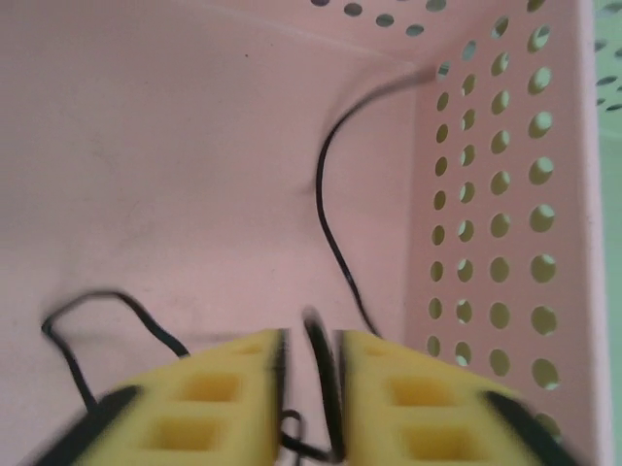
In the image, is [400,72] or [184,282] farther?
[400,72]

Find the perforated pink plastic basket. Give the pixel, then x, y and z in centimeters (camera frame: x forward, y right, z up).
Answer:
(486, 194), at (13.1, 6.2, 1.3)

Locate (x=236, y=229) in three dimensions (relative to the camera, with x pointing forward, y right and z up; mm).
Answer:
(147, -28, 1)

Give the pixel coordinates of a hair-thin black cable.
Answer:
(330,233)

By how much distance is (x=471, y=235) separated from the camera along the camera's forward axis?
0.444 feet

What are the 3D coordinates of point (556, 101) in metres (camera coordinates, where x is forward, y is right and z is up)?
(0.110, 0.073, 0.038)

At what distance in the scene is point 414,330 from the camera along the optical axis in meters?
0.157

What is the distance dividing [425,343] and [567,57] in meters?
0.107

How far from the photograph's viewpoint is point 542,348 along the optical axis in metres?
0.105

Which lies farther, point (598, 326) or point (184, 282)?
point (184, 282)

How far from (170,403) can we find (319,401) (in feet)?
0.326

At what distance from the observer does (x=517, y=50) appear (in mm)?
125

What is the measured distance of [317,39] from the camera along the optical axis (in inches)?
6.43

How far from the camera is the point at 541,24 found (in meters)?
0.117

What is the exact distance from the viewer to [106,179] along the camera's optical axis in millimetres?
136

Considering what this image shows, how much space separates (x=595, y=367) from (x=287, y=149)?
0.123m

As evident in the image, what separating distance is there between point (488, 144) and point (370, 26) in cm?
7.2

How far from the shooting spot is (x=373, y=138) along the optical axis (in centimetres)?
16.8

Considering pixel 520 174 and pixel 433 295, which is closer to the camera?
pixel 520 174
